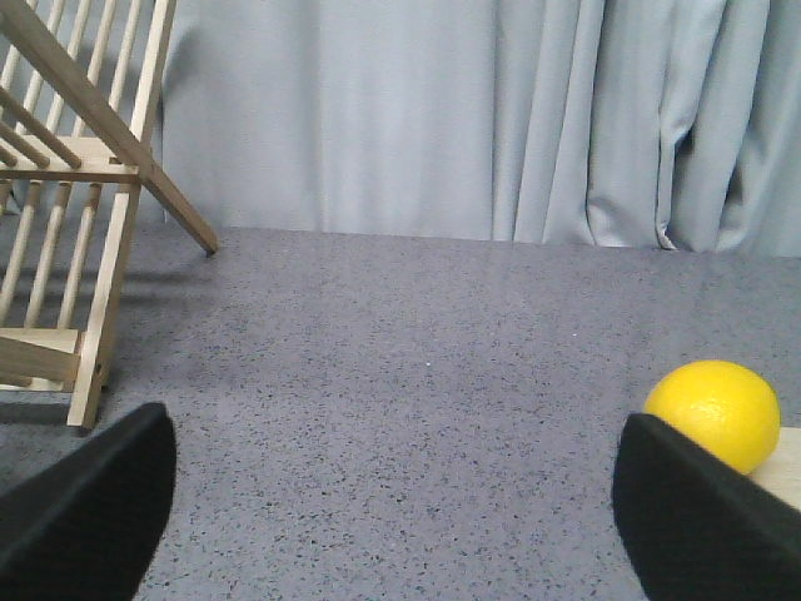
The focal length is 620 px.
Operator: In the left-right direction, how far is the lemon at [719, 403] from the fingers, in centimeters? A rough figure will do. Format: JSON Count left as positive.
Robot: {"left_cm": -18}
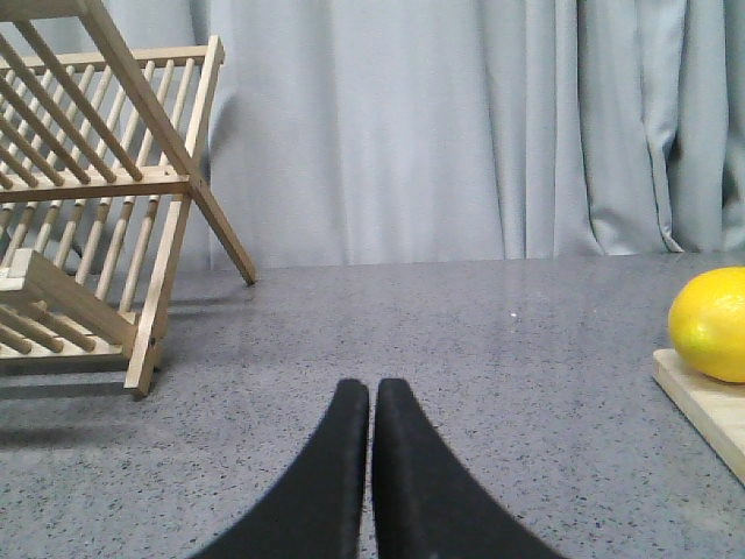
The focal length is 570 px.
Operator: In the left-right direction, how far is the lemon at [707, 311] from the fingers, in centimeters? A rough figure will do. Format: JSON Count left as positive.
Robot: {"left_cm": -19}
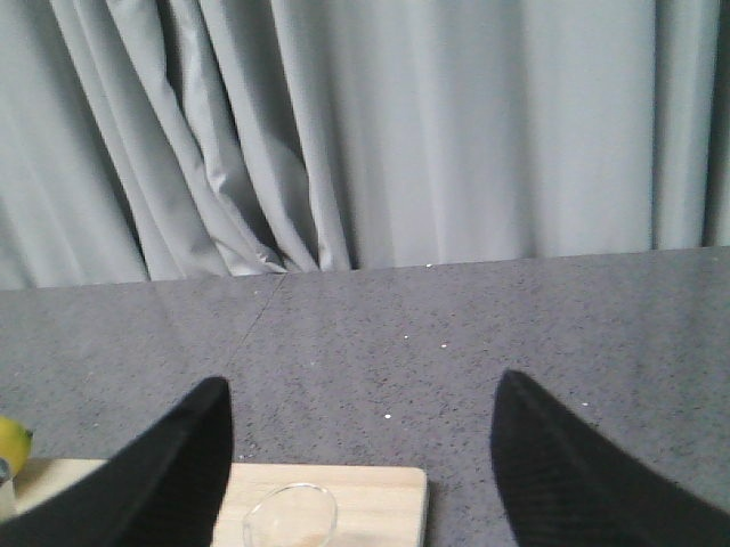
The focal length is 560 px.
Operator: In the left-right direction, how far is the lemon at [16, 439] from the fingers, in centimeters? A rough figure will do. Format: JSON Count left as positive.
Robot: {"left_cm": 26}
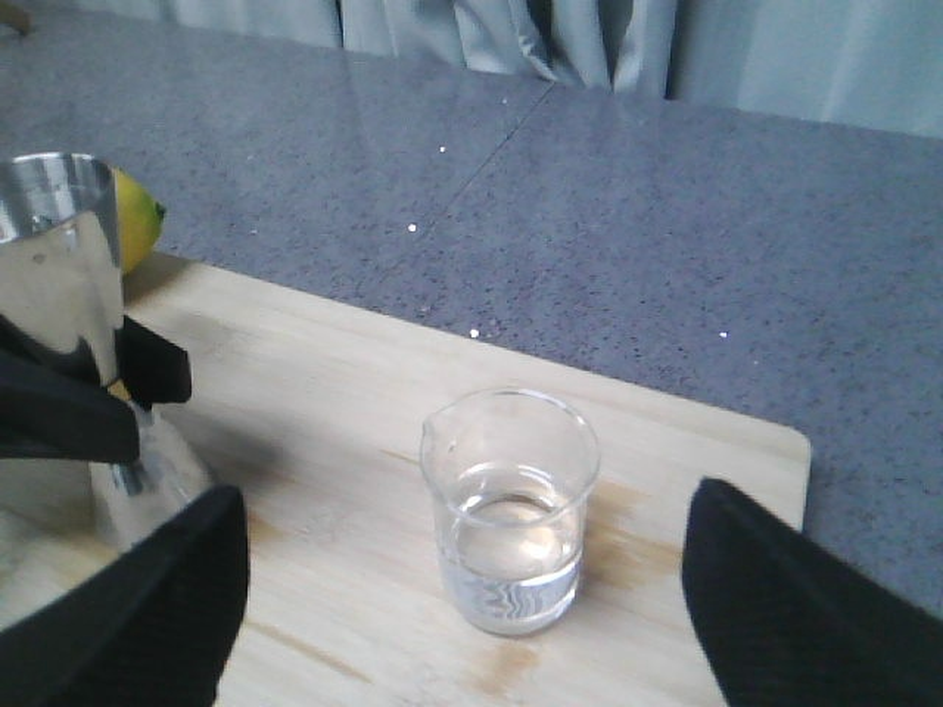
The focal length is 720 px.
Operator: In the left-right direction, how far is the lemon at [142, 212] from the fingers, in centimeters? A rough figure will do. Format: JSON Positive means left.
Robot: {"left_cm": 15}
